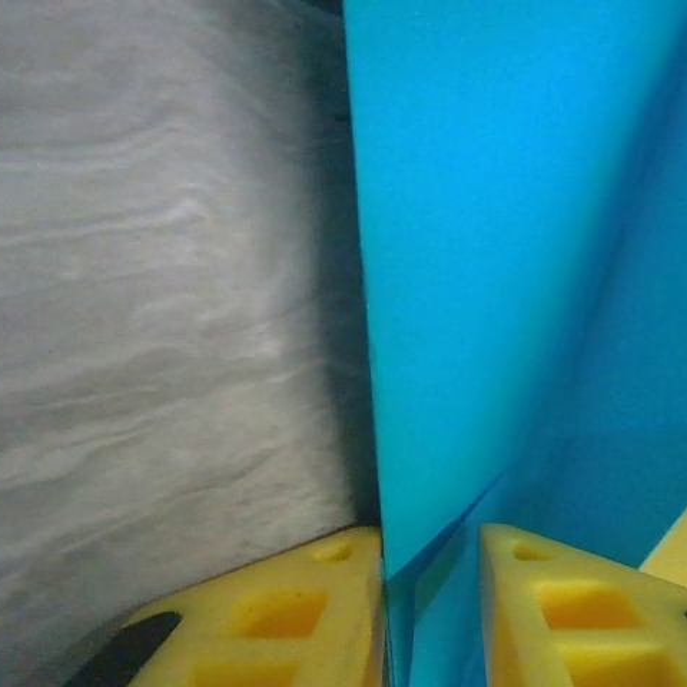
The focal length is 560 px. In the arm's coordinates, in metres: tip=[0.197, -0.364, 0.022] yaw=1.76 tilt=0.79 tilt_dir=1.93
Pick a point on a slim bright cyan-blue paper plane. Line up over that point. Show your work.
Slim bright cyan-blue paper plane: pixel (556, 150)
Where the gripper would land: (424, 551)
Offset right in the image: about 0.031 m
Offset up in the image: about 0.063 m
Image right, in the arm's axes = (cos(yaw), sin(yaw)) = (cos(1.76), sin(1.76)) = (-0.188, 0.982)
Image up, in the arm's axes = (-sin(yaw), cos(yaw)) = (-0.982, -0.188)
Move = offset right * image right + offset up * image up = 0.031 * (-0.188, 0.982) + 0.063 * (-0.982, -0.188) = (-0.068, 0.019) m
New position = tip + move = (0.197, -0.364) + (-0.068, 0.019) = (0.129, -0.345) m
Length of the move = sqrt((-0.068)^2 + 0.019^2) = 0.071 m
Lined up before moving (within 0.02 m)? 0.071 >= 0.02, so no
